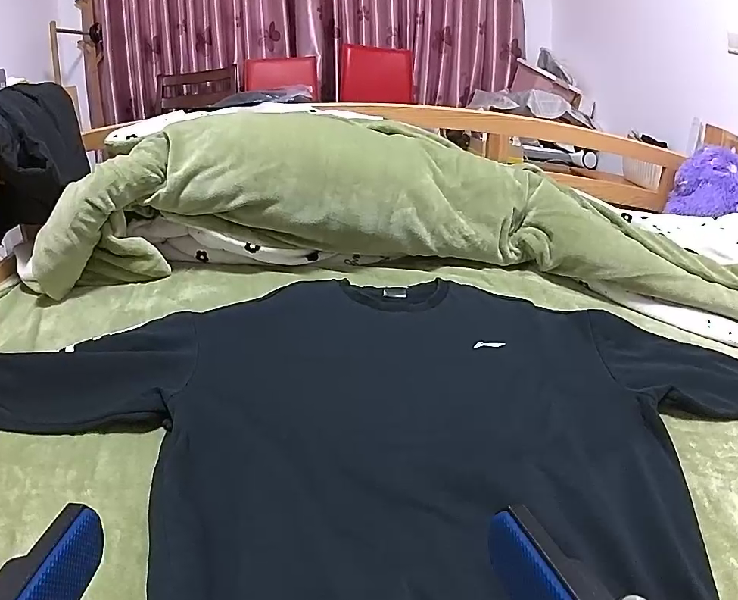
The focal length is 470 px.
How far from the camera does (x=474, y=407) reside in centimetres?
50.0

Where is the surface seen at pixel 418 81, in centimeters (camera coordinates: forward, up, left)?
(235.2, 119.9, -30.5)

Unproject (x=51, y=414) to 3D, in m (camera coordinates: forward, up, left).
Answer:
(0.439, -0.123, 0.368)

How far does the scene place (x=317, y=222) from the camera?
2.460 feet

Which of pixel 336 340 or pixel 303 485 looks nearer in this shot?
pixel 303 485

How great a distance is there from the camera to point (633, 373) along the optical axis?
1.890 ft

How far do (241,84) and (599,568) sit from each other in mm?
2395

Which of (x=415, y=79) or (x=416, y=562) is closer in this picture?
(x=416, y=562)

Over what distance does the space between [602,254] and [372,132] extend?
0.480m

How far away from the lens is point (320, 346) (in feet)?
1.912

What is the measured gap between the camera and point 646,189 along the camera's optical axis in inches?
52.26

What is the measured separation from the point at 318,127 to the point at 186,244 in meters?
0.327

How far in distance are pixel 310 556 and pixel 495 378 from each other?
323 millimetres

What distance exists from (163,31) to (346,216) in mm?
2036

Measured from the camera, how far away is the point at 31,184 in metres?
0.670

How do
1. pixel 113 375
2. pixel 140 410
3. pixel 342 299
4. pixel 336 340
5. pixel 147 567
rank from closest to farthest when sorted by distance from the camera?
1. pixel 147 567
2. pixel 140 410
3. pixel 113 375
4. pixel 336 340
5. pixel 342 299

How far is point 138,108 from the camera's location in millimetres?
2132

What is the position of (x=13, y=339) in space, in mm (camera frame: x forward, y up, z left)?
(587, -41, 563)

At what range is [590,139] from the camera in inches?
47.11

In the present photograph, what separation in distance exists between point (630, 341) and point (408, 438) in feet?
1.396

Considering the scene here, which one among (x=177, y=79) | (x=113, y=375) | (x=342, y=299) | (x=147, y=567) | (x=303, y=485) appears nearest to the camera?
(x=147, y=567)

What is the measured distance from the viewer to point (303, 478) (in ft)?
1.263

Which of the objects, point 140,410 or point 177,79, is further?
point 177,79
